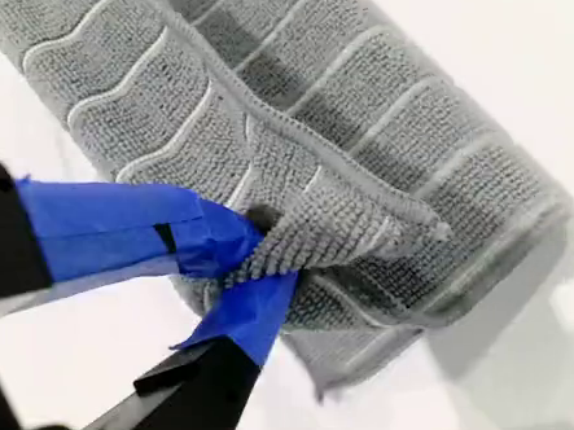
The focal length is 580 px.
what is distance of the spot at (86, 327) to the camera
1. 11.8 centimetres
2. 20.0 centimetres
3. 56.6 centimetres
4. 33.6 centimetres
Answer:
4.
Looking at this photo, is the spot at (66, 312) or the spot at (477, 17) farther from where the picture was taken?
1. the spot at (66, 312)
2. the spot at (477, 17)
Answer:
1.
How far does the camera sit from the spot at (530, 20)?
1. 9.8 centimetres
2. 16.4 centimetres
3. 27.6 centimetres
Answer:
2.
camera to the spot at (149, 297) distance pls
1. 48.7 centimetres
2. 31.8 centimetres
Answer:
2.
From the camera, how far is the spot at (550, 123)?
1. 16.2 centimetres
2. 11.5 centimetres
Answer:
1.
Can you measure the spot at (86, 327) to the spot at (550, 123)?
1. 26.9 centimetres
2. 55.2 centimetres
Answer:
1.
